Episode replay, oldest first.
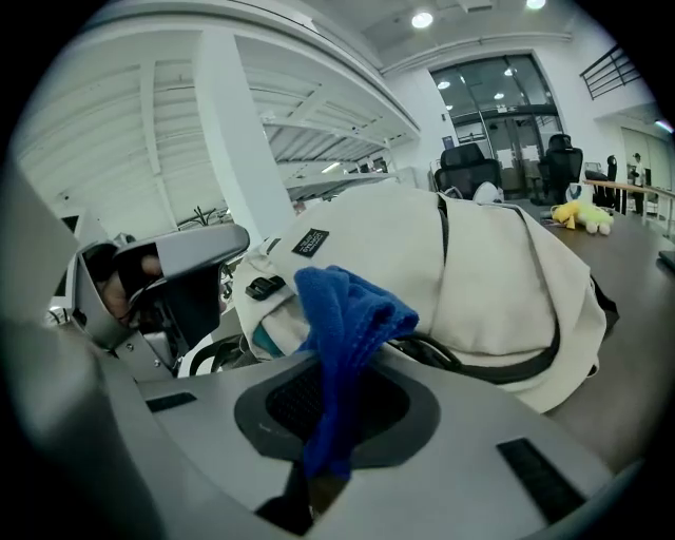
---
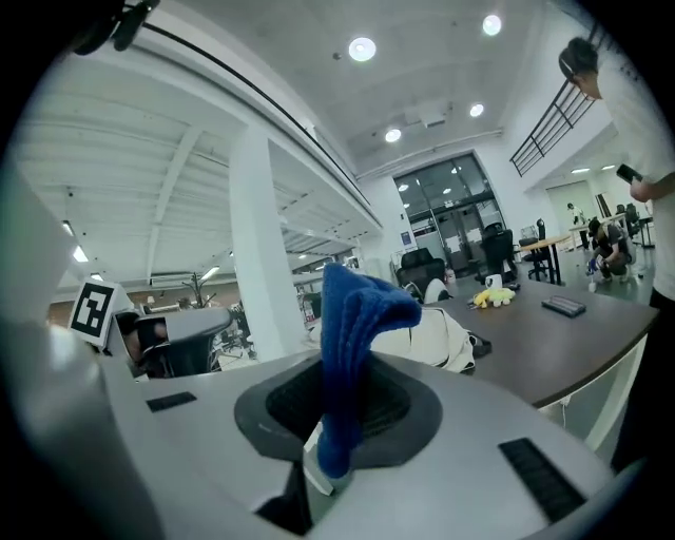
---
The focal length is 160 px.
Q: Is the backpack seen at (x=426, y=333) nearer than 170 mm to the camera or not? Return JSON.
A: {"result": false}
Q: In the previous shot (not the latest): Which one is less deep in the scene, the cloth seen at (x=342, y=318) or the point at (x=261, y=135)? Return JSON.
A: {"result": "cloth seen at (x=342, y=318)"}
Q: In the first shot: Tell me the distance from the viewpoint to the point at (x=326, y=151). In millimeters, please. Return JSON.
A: {"result_mm": 1482}
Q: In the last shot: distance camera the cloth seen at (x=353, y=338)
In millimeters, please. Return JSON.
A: {"result_mm": 87}
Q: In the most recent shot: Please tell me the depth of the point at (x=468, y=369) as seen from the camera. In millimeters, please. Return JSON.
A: {"result_mm": 272}
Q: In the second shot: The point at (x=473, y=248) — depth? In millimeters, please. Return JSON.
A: {"result_mm": 4603}
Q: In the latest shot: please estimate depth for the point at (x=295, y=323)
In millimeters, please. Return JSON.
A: {"result_mm": 883}
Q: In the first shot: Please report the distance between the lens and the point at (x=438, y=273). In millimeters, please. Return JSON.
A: {"result_mm": 131}
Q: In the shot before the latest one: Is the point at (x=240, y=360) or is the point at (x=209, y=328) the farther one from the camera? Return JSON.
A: {"result": "point at (x=240, y=360)"}
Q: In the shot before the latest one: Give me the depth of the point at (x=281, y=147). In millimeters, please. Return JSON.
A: {"result_mm": 1060}
